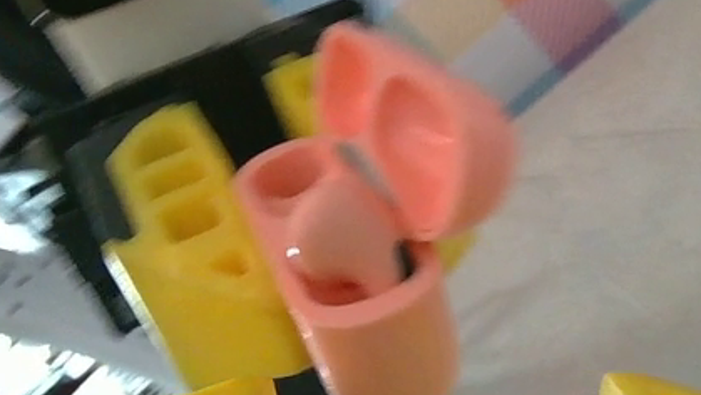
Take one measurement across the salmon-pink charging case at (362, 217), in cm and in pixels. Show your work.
Real span ≈ 4.9 cm
Edge pixels: (320, 374), (408, 49)
Span in the image = √((408 − 320)² + (374 − 49)²) = 337 px
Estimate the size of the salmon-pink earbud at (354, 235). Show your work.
Real span ≈ 1.5 cm
Edge pixels: (286, 235), (399, 235)
Span in the image = 399 − 286 = 113 px
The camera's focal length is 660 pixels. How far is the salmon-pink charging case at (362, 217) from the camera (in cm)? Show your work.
Depth = focal length × real span / span in the image = 660 × 4.9 / 337 = 9.6 cm
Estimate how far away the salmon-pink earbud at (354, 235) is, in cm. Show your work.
Depth = focal length × real span / span in the image = 660 × 1.5 / 113 = 8.8 cm
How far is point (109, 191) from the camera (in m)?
0.125
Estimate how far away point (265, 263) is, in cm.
10.7
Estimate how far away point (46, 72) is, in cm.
20.9
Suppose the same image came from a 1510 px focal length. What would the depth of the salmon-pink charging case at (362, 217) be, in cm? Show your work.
Depth = focal length × real span / span in the image = 1510 × 4.9 / 337 = 22.0 cm
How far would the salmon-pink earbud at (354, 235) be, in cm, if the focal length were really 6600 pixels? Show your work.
Depth = focal length × real span / span in the image = 6600 × 1.5 / 113 = 87.6 cm
